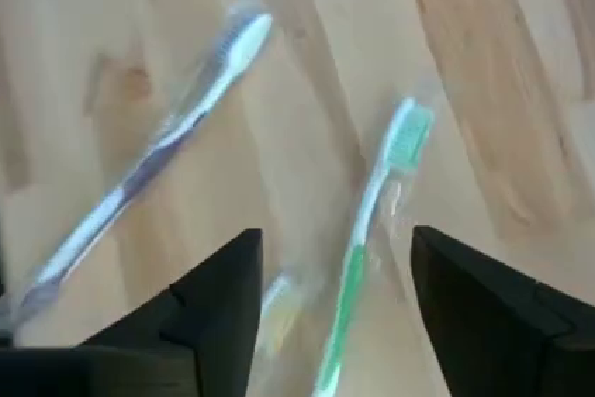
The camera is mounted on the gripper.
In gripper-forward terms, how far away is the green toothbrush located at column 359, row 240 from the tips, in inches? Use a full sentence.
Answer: Only counting the approach direction, the green toothbrush located at column 359, row 240 is forward of the fingertip plane by 3.3 inches.
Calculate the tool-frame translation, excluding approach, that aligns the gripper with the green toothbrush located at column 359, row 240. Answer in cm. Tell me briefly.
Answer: Shift 1.4 centimeters right and 4.3 centimeters down.
